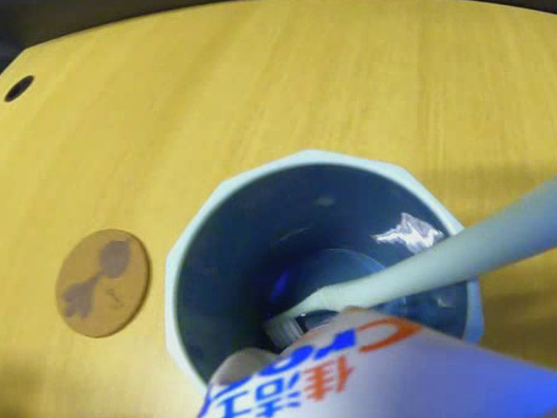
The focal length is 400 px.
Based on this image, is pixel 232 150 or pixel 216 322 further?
pixel 232 150

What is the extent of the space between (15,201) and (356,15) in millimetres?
368

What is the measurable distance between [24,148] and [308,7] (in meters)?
0.326

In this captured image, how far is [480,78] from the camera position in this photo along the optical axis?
0.812 feet

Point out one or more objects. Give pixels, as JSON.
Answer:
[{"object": "cup", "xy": [232, 277]}]

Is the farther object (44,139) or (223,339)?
(44,139)

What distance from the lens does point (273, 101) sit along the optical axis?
274mm

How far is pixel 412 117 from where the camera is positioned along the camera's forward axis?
24.0 cm

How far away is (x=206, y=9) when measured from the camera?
379 millimetres

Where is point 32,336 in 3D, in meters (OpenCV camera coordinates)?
(-0.185, 0.099, 0.229)

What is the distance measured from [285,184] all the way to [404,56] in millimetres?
218

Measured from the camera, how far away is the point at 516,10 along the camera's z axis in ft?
0.956

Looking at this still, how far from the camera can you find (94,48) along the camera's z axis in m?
0.405

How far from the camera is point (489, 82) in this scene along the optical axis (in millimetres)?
244

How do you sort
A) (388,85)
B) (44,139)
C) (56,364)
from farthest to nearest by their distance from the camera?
1. (44,139)
2. (388,85)
3. (56,364)

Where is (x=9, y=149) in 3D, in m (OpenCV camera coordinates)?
(-0.299, -0.080, 0.348)

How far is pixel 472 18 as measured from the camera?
0.950 feet

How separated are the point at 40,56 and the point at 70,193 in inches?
13.89
